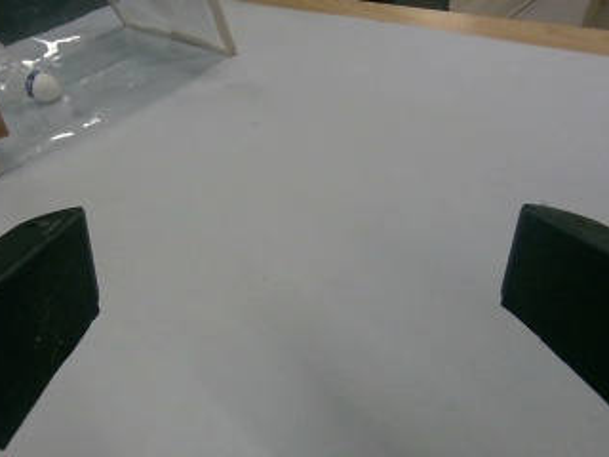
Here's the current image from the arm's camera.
| depth order point <101, 437> vs point <25, 341> - farther | point <101, 437> |
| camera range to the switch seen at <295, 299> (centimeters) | Not visible |
| larger camera distance the bag seen at <132, 58> or point <583, 84> | bag seen at <132, 58> |
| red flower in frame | No |
